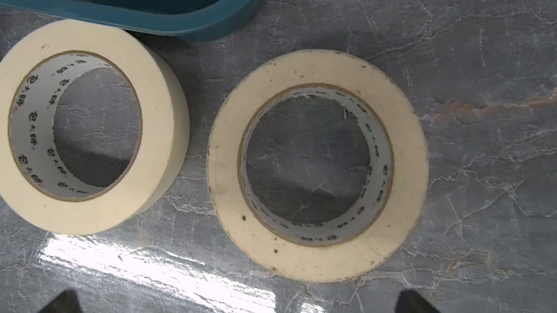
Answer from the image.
**Question:** how far till the fingertips are even with the loose roll located at (317, 166)
**Answer:** 11.1 cm

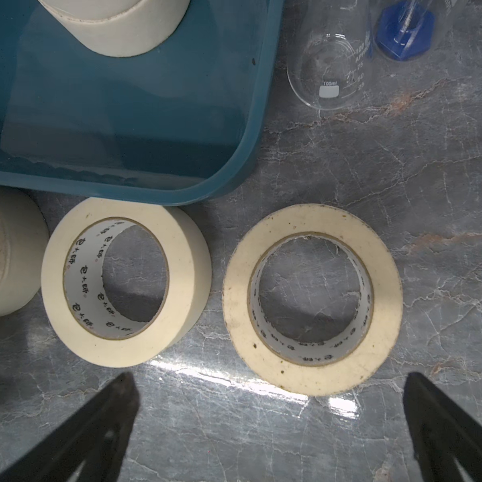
**Question:** how far till the fingertips are even with the lone roll located at (312, 298)
**Answer:** 10.6 cm

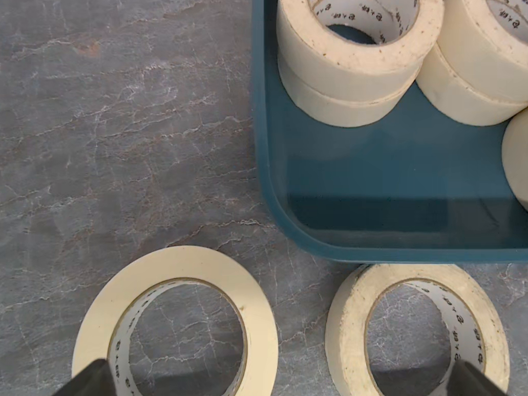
**Question:** how far till the fingertips are even with the box located at (388, 251)
**Answer:** 9.4 cm

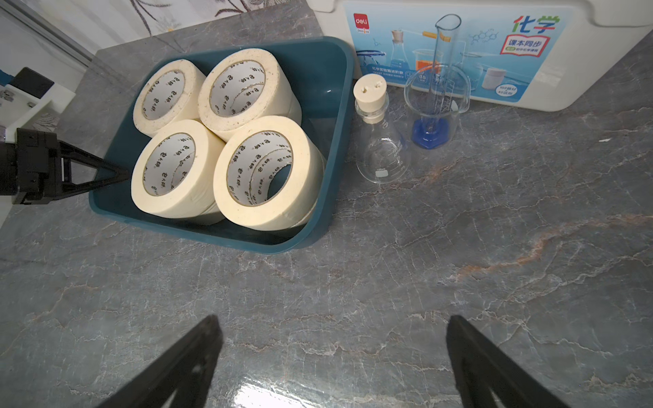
**Question:** how far till the fingertips are even with the tape
**Answer:** 20.8 cm

